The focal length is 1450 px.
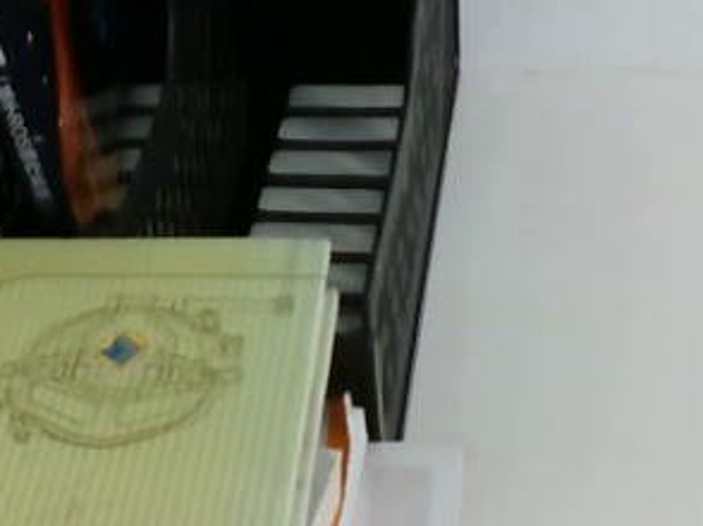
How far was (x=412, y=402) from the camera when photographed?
0.518m

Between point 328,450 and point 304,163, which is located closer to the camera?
point 328,450

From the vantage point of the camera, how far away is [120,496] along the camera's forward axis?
343 millimetres

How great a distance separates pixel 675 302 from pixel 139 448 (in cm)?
25.7

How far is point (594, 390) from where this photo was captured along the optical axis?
0.514m

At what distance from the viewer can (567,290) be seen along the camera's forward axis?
552 mm

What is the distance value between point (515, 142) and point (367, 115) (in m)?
0.066

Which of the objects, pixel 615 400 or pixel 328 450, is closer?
pixel 328 450

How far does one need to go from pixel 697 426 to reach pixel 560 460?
0.156 feet

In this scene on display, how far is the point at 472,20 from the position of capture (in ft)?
2.109

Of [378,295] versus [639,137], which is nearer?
[378,295]

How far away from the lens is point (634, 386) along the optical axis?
0.515 metres

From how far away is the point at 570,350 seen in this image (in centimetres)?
53.0

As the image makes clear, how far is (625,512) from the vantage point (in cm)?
47.5

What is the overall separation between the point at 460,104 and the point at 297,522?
32.4cm

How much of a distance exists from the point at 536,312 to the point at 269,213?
0.400 feet

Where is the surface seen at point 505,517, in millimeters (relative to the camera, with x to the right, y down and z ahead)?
(51, 84, 478)

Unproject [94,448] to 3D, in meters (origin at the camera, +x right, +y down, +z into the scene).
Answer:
(-0.064, 0.046, 0.354)

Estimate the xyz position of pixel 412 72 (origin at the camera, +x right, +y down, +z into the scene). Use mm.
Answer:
(19, -61, 481)

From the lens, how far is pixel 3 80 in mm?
458

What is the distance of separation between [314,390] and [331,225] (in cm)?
21.4
